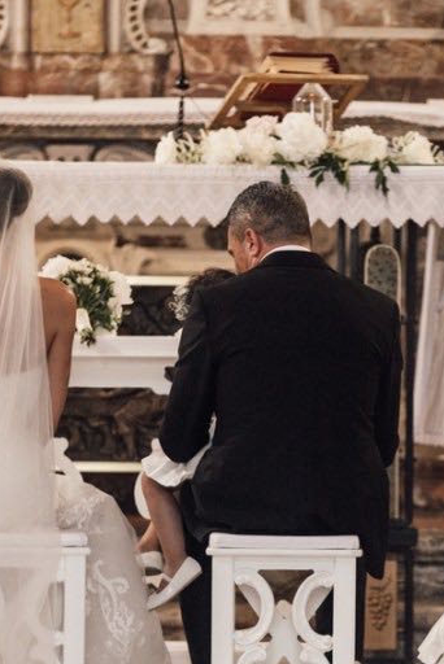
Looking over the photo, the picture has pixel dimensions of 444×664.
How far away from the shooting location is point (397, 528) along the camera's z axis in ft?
37.6

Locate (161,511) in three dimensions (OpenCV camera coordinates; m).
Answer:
(-0.18, 0.54, 9.82)

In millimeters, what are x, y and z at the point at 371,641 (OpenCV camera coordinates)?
(526, 1086, 11555)

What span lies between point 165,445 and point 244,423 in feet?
1.22

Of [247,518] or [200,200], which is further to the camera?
[200,200]

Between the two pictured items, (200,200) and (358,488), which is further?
(200,200)

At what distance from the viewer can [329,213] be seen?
454 inches

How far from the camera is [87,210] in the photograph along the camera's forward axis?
12092 mm

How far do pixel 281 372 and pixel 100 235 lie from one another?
742 centimetres

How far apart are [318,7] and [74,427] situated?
3.64 m

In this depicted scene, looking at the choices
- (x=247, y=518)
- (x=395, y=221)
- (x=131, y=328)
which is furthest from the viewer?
(x=131, y=328)

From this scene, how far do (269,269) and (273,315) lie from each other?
15 cm

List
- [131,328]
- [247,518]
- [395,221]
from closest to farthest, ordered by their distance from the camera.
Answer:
[247,518]
[395,221]
[131,328]

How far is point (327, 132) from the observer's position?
11883 millimetres

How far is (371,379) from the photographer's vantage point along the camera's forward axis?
9612mm

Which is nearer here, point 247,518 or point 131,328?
point 247,518

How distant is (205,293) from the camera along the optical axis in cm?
949

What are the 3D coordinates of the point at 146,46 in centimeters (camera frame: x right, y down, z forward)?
(-41, -153, 1767)

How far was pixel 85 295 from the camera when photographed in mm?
11462

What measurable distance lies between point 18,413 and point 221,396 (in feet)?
1.91

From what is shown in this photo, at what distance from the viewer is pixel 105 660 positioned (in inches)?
378

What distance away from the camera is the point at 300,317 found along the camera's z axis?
9473 millimetres

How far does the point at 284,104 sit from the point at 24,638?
423 cm
